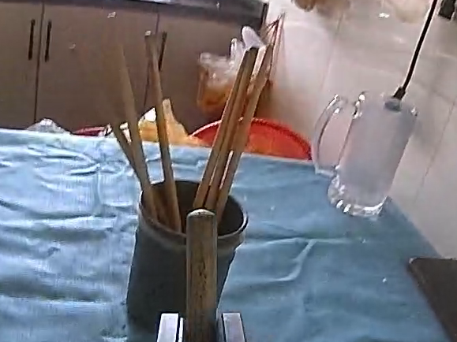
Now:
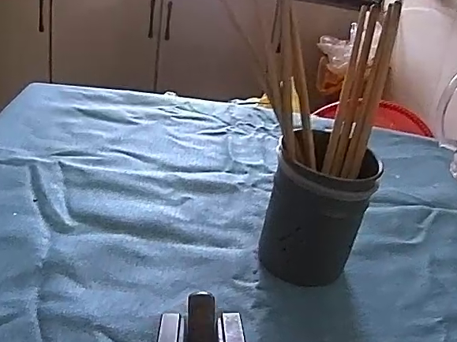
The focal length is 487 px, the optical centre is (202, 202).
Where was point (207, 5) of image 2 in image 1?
[87, 25]
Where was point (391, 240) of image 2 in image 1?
[265, 279]
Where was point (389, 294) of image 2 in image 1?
[262, 338]
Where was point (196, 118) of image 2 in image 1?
[65, 157]
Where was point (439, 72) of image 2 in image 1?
[319, 89]
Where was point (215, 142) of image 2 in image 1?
[83, 183]
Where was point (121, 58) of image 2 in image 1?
[1, 82]
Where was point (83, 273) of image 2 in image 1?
out of view
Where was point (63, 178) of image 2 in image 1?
out of view
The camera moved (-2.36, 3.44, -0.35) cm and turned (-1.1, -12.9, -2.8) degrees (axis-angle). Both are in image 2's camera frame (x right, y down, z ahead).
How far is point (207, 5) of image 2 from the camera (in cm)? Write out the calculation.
Match in image 1: (87, 25)
Lens distortion: too large to triangulate
Estimated depth ≈ 145.8 cm
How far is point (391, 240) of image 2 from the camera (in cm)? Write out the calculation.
Match in image 1: (265, 279)
Lens distortion: too large to triangulate
Estimated depth ≈ 44.5 cm
